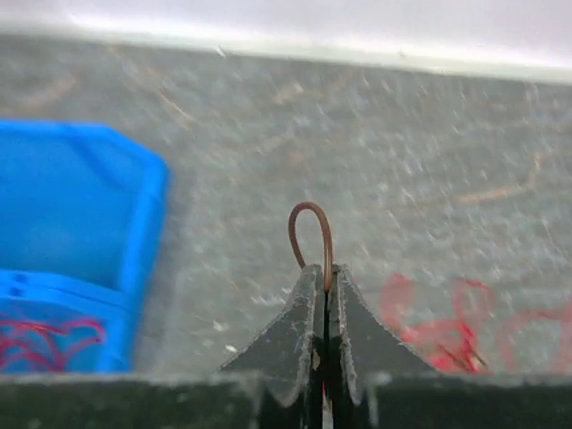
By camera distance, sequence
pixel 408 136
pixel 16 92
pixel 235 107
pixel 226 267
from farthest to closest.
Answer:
1. pixel 16 92
2. pixel 235 107
3. pixel 408 136
4. pixel 226 267

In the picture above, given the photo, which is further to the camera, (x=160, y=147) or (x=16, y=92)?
(x=16, y=92)

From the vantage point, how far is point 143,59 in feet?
2.147

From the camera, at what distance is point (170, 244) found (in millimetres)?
548

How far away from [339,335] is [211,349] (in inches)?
16.71

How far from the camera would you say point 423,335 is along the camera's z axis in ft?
1.581

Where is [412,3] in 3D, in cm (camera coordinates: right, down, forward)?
(13.9, -23.2, 56.1)

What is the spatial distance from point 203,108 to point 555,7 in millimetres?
402

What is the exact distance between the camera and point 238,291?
519 mm

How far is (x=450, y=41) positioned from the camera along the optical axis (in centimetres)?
59.8

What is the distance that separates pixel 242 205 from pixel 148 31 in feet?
0.909

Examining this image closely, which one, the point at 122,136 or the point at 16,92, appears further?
the point at 16,92

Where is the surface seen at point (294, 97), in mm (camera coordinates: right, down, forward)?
(10, -135, 608)

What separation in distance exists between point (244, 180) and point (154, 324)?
0.571 ft

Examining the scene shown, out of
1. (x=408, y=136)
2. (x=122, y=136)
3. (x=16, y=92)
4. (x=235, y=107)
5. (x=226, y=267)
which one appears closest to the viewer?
(x=122, y=136)

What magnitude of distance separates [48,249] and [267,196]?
23.0cm

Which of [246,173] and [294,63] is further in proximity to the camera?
[294,63]

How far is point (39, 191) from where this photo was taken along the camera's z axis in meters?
0.586

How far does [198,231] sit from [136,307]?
0.103 m

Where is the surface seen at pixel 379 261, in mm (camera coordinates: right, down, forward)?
(94, 47, 516)

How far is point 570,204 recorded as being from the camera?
0.518 meters

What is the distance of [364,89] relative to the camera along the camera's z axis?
603mm

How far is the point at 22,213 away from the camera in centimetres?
57.7
